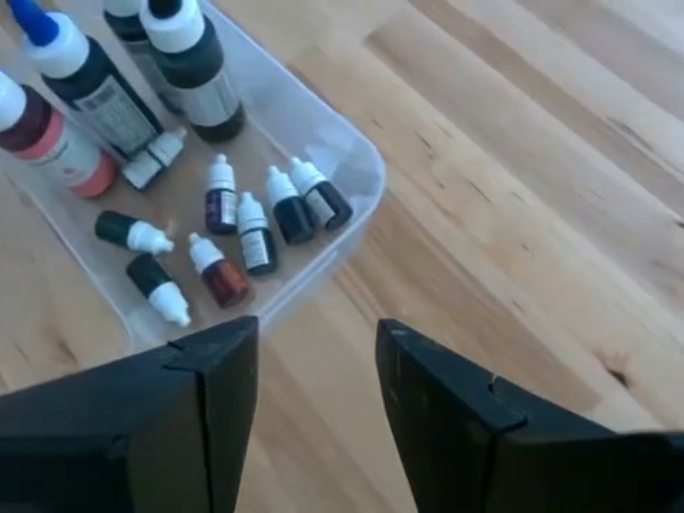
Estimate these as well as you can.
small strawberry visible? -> No
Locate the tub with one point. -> [364, 163]
